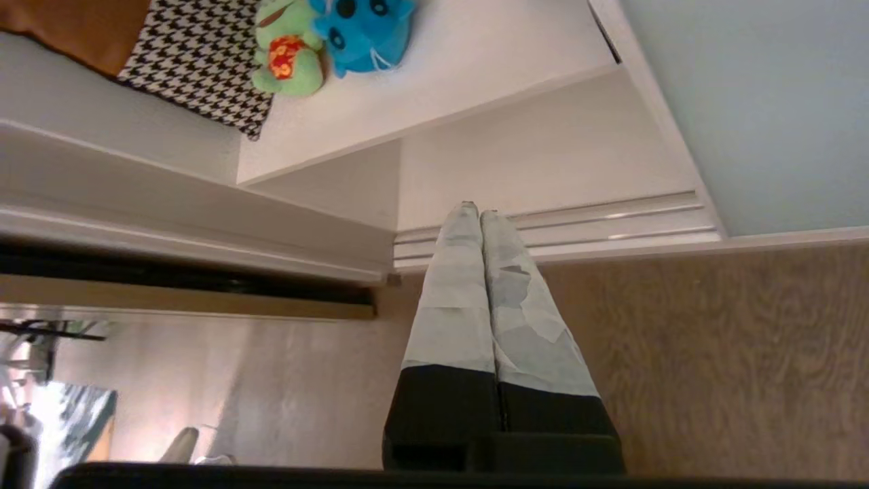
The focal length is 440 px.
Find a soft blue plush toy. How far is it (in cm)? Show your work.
Position in the image: (363, 26)
Edge pixels: (324, 39), (407, 39)
Span in the image = 407 - 324 = 83 px
True span: about 10.8 cm
Depth = focal length * true span / span in the image = 440 * 10.8 / 83 = 57.3 cm
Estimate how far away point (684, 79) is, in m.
0.288
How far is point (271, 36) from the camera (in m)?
0.681
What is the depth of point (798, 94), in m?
0.303
